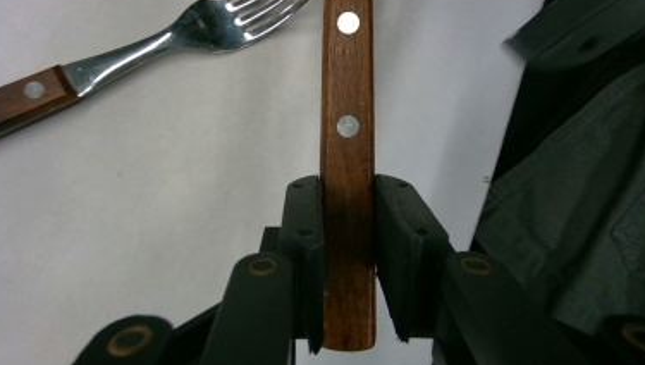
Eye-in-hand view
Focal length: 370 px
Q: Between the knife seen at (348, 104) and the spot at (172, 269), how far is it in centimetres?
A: The distance from the spot at (172, 269) to the knife seen at (348, 104) is 9.6 cm.
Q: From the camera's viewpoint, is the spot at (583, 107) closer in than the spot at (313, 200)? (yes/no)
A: no
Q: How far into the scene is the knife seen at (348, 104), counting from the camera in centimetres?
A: The knife seen at (348, 104) is at a depth of 9.1 cm.
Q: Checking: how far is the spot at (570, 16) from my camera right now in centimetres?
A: In camera coordinates, the spot at (570, 16) has a depth of 9.0 cm.
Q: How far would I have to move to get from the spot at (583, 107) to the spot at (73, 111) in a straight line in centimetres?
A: The spot at (583, 107) and the spot at (73, 111) are 27.4 cm apart.
